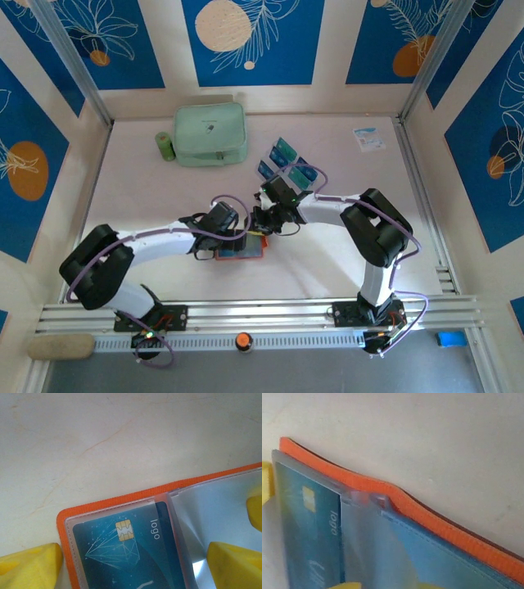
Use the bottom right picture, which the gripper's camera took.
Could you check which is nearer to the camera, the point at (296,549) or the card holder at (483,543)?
card holder at (483,543)
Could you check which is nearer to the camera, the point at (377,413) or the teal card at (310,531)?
point at (377,413)
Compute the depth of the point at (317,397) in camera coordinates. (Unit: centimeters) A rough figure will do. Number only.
13
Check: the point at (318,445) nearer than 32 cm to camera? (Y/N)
Y
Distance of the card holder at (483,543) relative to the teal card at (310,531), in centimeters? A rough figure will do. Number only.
8
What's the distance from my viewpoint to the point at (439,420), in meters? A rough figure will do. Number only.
0.09
